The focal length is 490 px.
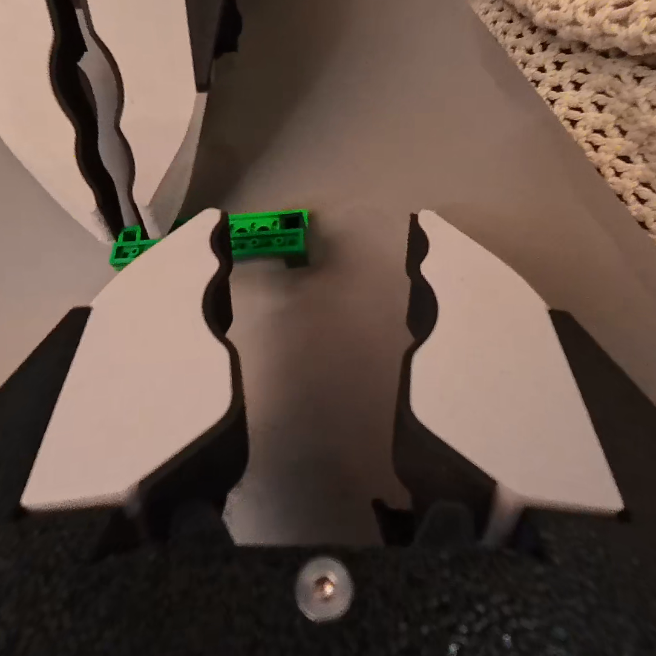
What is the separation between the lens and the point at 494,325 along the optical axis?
0.296 ft

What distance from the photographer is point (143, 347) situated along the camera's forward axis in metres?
0.08

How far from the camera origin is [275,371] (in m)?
0.16

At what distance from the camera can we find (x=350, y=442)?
156mm

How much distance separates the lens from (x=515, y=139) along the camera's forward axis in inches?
6.87

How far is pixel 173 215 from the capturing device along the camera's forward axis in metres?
0.16

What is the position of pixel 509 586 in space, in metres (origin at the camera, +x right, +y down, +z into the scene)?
(0.018, 0.025, 0.055)

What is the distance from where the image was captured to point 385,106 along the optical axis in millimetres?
184

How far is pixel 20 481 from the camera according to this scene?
0.07 m

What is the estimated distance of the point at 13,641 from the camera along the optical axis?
5.1 centimetres

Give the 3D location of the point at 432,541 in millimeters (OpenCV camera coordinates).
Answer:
(12, 24, 62)
